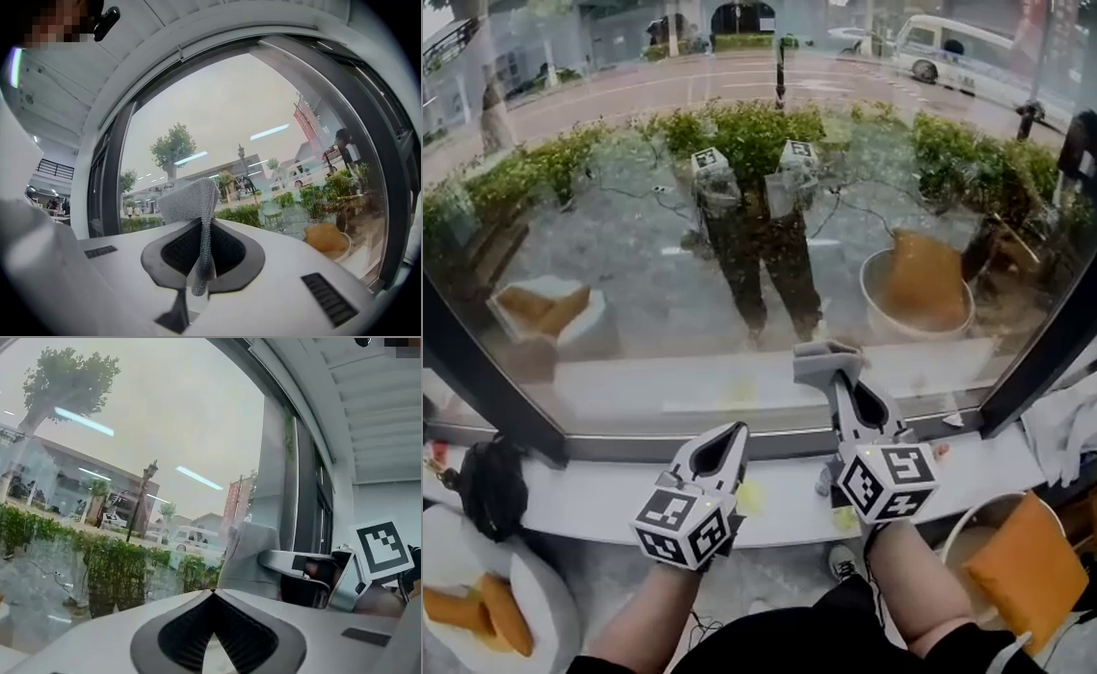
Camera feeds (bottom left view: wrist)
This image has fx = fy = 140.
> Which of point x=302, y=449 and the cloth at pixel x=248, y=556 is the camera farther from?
point x=302, y=449
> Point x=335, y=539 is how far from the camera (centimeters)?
133.2 centimeters
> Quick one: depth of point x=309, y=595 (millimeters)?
133 millimeters
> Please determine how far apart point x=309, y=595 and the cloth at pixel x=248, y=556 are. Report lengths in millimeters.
93 millimeters
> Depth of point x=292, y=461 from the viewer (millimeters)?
1048 millimeters
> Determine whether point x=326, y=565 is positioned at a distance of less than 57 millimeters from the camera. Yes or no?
no
